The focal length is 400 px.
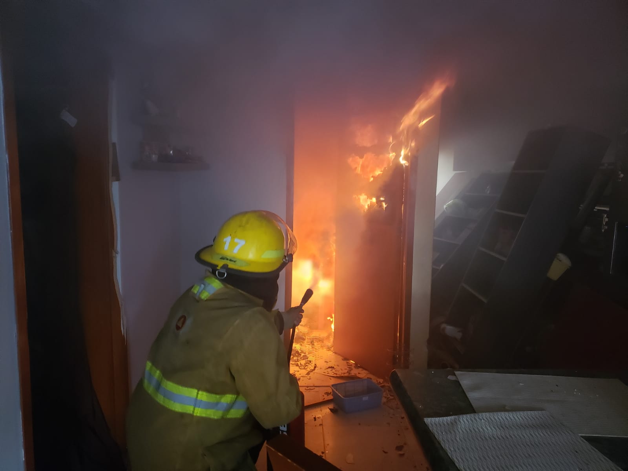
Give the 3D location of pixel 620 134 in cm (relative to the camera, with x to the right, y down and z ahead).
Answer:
(176, -58, 231)

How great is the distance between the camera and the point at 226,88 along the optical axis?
2779 mm

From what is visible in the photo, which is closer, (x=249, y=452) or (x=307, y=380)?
(x=249, y=452)

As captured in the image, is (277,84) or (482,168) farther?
(482,168)

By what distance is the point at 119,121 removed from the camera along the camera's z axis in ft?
6.66

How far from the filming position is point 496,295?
108 inches

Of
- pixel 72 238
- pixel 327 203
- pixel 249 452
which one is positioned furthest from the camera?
pixel 327 203

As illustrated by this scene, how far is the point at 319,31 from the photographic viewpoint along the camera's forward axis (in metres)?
2.76

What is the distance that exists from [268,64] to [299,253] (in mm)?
1761

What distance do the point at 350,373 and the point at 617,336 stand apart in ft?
6.11

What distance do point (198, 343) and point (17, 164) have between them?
2.55 ft

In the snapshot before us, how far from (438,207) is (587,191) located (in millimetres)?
1742

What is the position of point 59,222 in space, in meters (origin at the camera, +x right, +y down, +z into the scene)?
(-1.09, -0.06, 1.73)

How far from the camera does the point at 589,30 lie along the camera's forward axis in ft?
7.76

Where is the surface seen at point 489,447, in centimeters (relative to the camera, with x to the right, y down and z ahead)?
(38, 46, 88)

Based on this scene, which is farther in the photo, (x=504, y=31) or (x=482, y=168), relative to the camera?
(x=482, y=168)

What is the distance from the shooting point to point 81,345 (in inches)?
71.9

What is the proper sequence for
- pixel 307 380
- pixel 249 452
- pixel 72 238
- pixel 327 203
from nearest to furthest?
pixel 249 452, pixel 72 238, pixel 307 380, pixel 327 203

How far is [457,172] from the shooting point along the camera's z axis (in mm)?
4008

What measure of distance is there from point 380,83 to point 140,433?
2714mm

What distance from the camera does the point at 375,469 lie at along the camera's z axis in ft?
7.25

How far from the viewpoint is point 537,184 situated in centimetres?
279

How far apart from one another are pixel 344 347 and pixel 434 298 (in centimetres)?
90
